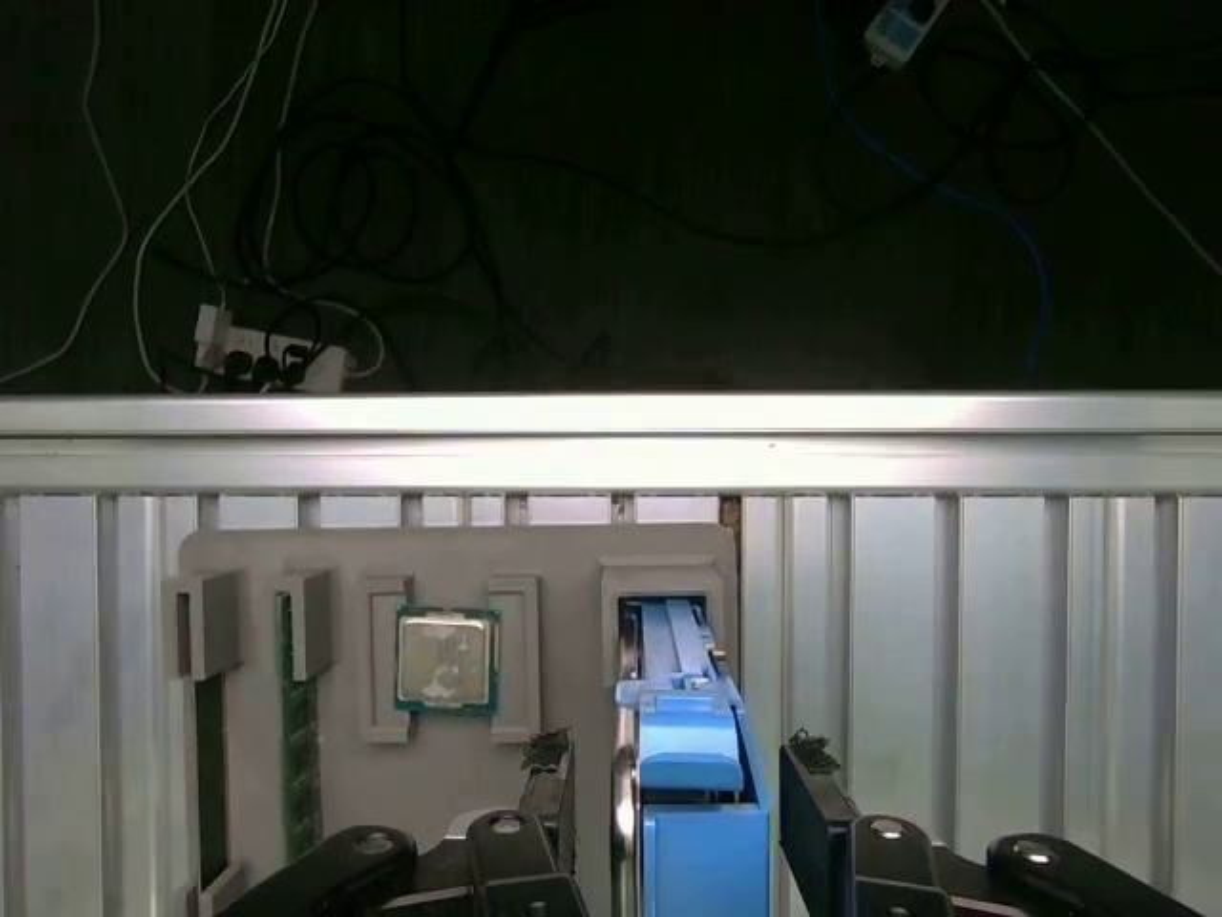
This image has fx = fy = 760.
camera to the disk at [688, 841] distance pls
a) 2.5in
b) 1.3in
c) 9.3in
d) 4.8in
d
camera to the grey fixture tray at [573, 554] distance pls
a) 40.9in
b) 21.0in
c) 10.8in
c
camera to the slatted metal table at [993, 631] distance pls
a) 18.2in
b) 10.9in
b
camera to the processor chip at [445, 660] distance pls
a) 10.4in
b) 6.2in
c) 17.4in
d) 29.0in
a
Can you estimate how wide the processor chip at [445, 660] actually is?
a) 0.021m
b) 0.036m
b
